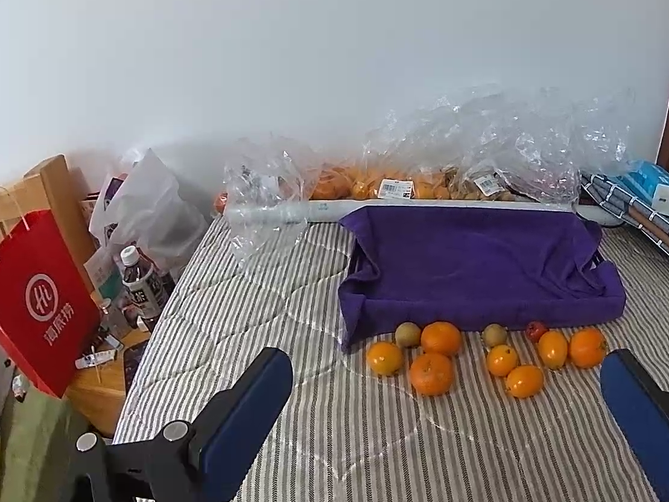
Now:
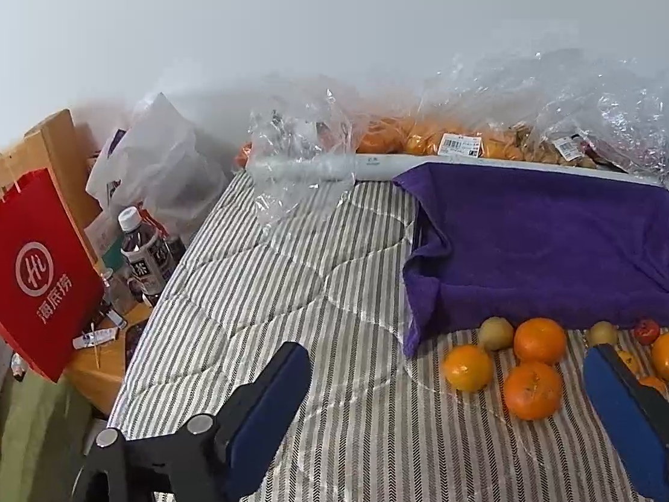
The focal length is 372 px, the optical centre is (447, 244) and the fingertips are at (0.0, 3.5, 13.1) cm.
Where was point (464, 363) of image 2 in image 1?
[381, 355]
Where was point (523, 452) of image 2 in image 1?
[424, 418]
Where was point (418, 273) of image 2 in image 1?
[351, 291]
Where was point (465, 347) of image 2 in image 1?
[383, 343]
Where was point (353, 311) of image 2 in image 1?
[306, 322]
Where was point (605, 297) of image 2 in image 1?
[504, 306]
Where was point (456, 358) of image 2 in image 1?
[375, 351]
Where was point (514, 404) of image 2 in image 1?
[417, 383]
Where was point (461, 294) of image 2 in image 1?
[383, 306]
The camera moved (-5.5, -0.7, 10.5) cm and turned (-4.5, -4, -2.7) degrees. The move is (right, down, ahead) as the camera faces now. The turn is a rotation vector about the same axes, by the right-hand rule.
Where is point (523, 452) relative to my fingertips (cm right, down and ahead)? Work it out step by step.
Same point in image 1: (424, 418)
Lens distortion: too large to triangulate
Depth ≈ 21.3 cm
Right of the camera ≈ 5.0 cm
Down from the camera ≈ 13.7 cm
Offset = (right, down, depth) - fingertips = (5.0, 13.7, 21.3) - (0.0, 3.5, 13.1) = (5.0, 10.2, 8.2) cm
Would the fingertips close on that exact spot? no
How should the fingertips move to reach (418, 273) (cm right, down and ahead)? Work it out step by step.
Same point in image 1: (351, 291)
Lens distortion: too large to triangulate
Depth ≈ 29.1 cm
Right of the camera = (x - centre x) × depth / focal length = (418 - 447) × 29.1 / 372 = -2.3 cm
Down from the camera = (y - centre y) × depth / focal length = (273 - 244) × 29.1 / 372 = 2.3 cm
Offset = (right, down, depth) - fingertips = (-2.3, 2.3, 29.1) - (0.0, 3.5, 13.1) = (-2.3, -1.2, 16.0) cm
Would the fingertips close on that exact spot? no
